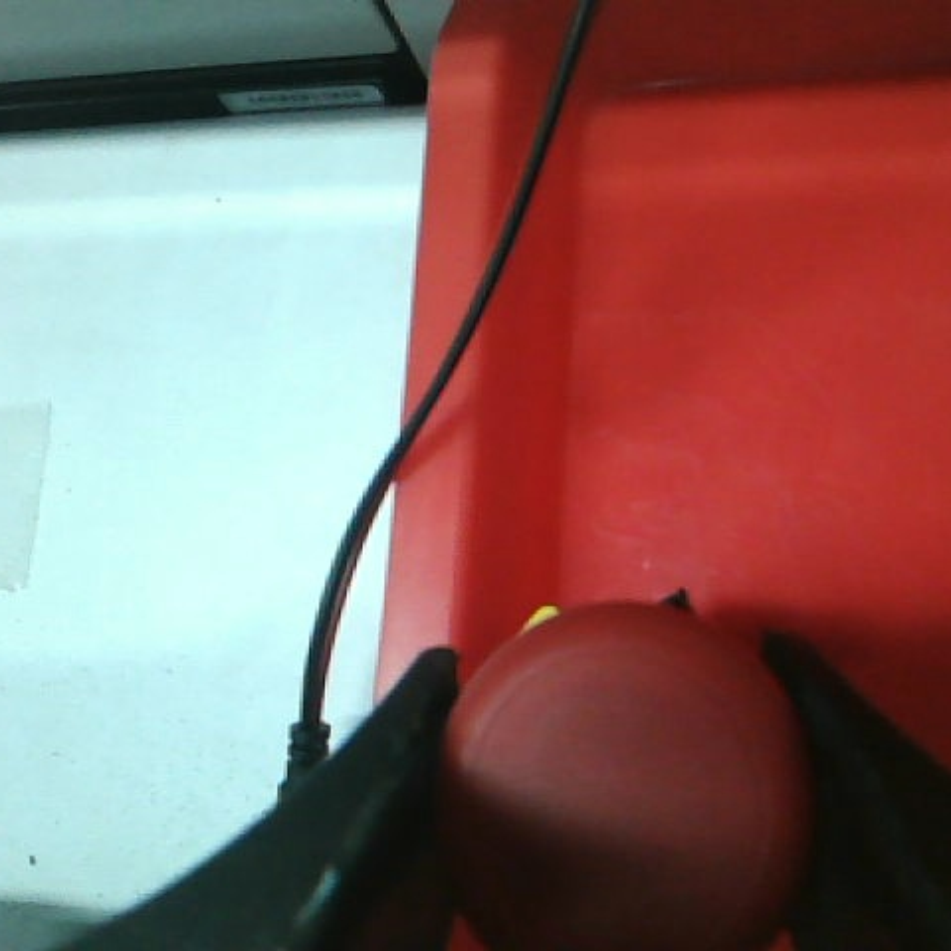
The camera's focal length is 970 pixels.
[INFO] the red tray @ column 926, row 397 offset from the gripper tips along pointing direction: 7.6 cm.
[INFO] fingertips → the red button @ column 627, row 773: 2.6 cm.
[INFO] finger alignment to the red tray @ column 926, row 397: Right by 5.9 cm, then up by 1.7 cm.
